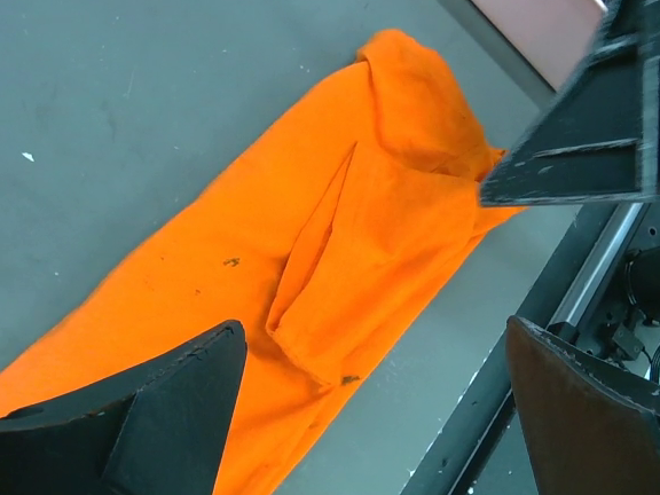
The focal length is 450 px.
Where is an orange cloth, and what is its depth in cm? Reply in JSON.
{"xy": [327, 236], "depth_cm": 28.2}
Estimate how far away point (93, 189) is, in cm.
26.1
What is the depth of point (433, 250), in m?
0.31
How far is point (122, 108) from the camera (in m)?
0.28
